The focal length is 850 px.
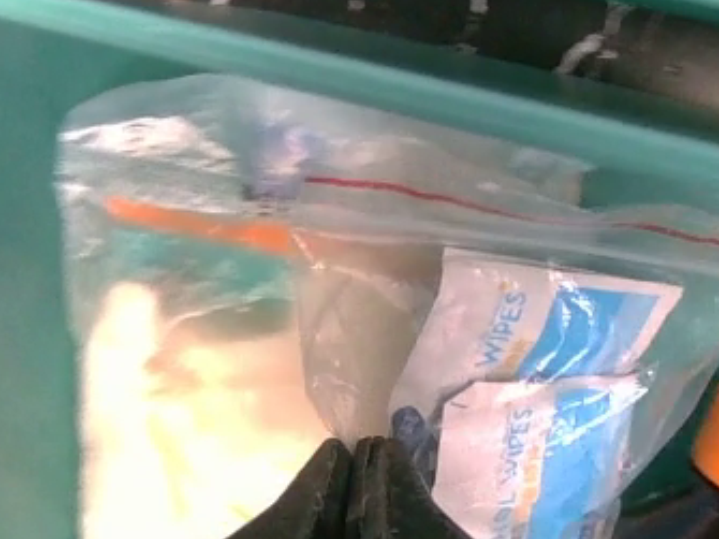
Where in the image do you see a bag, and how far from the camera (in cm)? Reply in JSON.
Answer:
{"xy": [357, 318], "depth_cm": 14.8}

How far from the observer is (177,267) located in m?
0.16

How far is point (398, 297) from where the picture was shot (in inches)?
5.73

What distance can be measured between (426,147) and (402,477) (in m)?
0.06

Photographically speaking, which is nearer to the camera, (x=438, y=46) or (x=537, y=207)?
(x=537, y=207)

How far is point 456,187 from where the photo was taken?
0.15 m

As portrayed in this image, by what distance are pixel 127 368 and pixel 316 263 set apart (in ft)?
0.14

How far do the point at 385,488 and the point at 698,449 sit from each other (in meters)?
0.07

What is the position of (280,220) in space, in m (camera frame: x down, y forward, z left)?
(-0.008, 0.151, 0.014)

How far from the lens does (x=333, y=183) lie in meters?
0.15

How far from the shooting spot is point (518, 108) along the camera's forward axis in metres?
0.06

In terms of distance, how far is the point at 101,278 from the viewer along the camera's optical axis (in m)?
0.16

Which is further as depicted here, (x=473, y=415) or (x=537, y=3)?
(x=537, y=3)

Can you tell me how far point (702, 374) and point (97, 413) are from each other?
0.381ft

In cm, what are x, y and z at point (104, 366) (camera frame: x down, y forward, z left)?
(1.9, 16.4, 4.9)

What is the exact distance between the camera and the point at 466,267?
0.462ft

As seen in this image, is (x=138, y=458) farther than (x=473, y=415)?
Yes

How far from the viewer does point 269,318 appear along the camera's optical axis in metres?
0.16
